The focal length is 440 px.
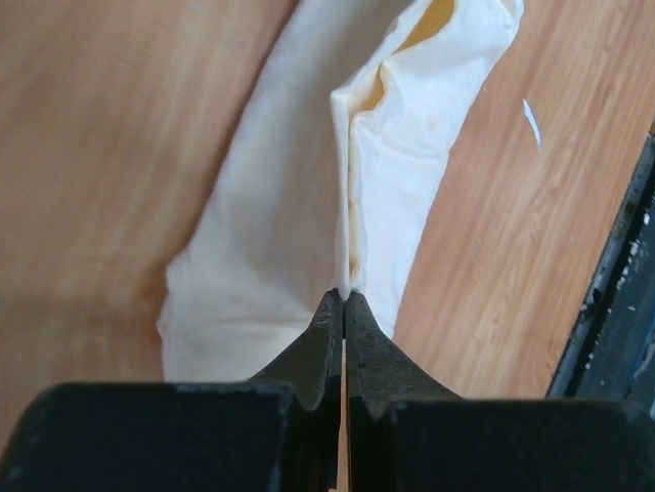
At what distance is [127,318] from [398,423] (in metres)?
0.17

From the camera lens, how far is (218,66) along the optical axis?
17.1 cm

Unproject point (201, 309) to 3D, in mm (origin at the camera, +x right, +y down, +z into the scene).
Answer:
(-52, 26, 185)

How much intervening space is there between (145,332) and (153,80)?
97 millimetres

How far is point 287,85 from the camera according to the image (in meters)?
0.18

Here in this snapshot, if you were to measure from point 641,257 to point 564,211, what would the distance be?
10.9cm

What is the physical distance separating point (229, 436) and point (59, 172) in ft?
0.51

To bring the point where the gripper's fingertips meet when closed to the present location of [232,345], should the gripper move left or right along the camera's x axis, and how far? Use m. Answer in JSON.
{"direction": "left", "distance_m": 0.046}

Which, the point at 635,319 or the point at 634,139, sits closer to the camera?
the point at 634,139

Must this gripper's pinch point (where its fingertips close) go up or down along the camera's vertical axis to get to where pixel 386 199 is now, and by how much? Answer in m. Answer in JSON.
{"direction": "up", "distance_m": 0.039}

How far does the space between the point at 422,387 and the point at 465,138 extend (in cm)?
18.3

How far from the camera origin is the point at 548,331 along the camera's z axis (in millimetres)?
296

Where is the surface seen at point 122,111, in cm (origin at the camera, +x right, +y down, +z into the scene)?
(-7.3, -4.8, 16.1)

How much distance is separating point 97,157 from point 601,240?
12.19 inches

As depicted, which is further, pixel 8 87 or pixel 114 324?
pixel 114 324

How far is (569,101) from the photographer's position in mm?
258

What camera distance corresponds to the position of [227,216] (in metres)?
0.18

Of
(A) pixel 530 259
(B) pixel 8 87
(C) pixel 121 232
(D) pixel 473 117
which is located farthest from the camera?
(A) pixel 530 259

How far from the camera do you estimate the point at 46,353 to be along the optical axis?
0.17 m

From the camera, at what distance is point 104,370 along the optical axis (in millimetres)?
177

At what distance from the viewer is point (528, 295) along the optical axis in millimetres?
279

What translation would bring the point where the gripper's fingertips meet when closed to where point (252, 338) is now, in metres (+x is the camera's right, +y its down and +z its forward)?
(-0.038, 0.021, 0.044)

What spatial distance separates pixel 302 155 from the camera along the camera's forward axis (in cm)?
18.4

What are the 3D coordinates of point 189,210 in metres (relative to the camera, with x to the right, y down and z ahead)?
(-0.054, -0.014, 0.178)

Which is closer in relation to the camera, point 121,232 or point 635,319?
point 121,232

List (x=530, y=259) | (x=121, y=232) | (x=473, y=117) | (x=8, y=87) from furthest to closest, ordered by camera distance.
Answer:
1. (x=530, y=259)
2. (x=473, y=117)
3. (x=121, y=232)
4. (x=8, y=87)

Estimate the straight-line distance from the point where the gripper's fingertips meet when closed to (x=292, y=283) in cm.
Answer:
4.8
